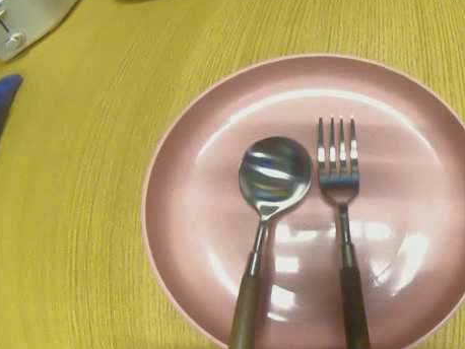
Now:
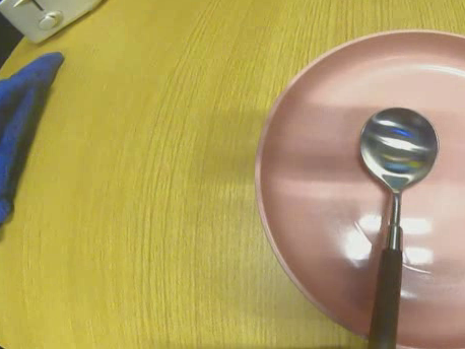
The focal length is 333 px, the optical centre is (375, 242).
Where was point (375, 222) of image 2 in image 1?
[251, 246]
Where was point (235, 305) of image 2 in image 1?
[139, 316]
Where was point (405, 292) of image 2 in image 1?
[278, 311]
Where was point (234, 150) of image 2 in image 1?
[141, 176]
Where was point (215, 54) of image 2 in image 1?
[139, 82]
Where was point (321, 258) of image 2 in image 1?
[202, 277]
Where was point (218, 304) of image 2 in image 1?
[126, 314]
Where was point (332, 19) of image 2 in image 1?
[244, 44]
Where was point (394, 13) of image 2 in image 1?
[306, 34]
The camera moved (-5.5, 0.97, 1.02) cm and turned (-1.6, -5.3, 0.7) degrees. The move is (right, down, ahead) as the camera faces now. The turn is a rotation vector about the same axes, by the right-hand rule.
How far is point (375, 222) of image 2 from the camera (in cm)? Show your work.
Same point in image 1: (251, 246)
Lens distortion: too large to triangulate
Estimated depth ≈ 18.3 cm
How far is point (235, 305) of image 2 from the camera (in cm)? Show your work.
Same point in image 1: (139, 316)
Lens distortion: too large to triangulate
Estimated depth ≈ 17.5 cm
